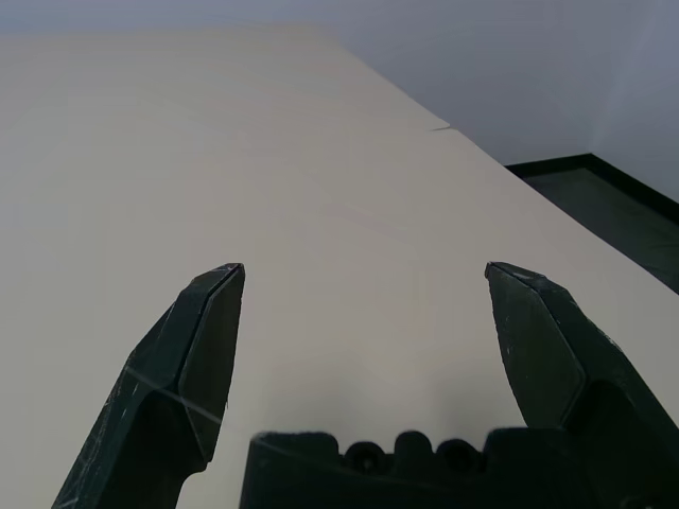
Depth of the point at (x=274, y=293) from the viewer? In cm, please. Return JSON.
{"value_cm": 25.4}
Could you estimate how far the point at (x=108, y=416) is from the camera? In cm, please. Return JSON.
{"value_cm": 6.8}
The point at (x=437, y=478) and the point at (x=379, y=143): how much farther off is the second one? In cm, please. Return JSON.
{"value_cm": 36.5}
Which one's further back, the point at (x=505, y=115) or the point at (x=248, y=396)? Return JSON.
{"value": "point at (x=505, y=115)"}
How far does the camera sit from the point at (x=439, y=36)? In cm, please. Return JSON.
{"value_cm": 114.0}
Any idea how far the point at (x=248, y=396) is from the point at (x=439, y=36)? In cm, please. Return JSON.
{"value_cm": 120.1}
